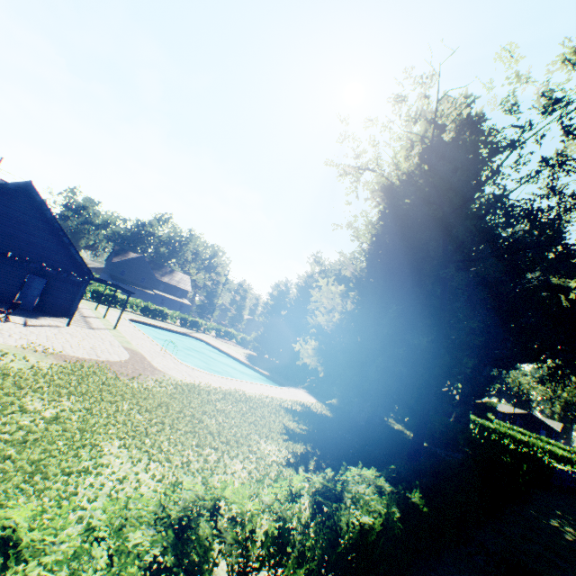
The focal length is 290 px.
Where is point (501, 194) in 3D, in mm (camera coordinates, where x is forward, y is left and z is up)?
(12258, -9098, 3965)

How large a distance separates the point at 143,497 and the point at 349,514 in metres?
3.23

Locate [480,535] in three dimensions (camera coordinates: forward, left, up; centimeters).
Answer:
(938, -625, -807)

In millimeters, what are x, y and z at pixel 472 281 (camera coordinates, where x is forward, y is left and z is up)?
(32938, -21152, 772)

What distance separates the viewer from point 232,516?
3.70 m

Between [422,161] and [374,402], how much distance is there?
1517 cm

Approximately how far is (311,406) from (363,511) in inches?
638

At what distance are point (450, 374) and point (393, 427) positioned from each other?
9051 mm

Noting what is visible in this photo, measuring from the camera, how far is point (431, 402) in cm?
1586

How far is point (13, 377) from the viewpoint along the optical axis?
8797mm

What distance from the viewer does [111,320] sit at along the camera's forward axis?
86.6 ft

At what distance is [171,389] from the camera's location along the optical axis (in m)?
13.0

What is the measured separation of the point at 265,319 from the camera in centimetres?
4338

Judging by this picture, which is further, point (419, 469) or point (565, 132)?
point (565, 132)

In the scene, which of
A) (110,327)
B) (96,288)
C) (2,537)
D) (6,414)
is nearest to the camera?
(2,537)

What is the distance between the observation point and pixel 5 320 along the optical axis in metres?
14.4

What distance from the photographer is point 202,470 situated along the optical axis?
7.41 m

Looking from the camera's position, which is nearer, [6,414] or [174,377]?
[6,414]

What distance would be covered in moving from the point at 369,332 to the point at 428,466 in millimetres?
8547

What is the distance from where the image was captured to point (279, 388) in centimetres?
2255

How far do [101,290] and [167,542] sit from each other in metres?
42.1

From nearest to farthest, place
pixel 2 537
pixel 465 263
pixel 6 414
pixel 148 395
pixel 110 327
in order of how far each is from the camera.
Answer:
pixel 2 537 → pixel 6 414 → pixel 148 395 → pixel 465 263 → pixel 110 327

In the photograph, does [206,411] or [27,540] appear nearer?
[27,540]
